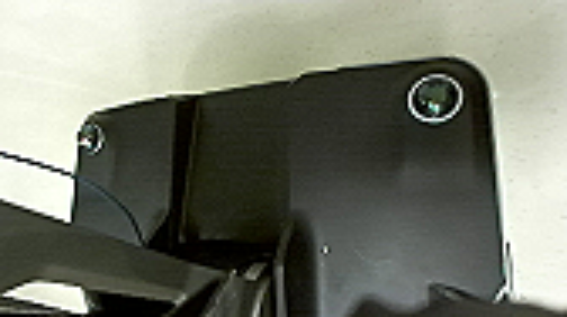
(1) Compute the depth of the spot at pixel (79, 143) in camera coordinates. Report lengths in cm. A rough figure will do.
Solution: 54 centimeters
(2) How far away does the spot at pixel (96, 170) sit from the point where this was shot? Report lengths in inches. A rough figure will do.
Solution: 21 inches
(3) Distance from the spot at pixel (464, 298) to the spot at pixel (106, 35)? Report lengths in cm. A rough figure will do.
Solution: 105 centimeters
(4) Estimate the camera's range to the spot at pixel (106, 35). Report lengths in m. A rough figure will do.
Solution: 0.89 meters
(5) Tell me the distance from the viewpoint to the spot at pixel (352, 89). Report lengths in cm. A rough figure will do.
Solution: 36 centimeters
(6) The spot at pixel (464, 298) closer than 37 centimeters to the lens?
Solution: Yes
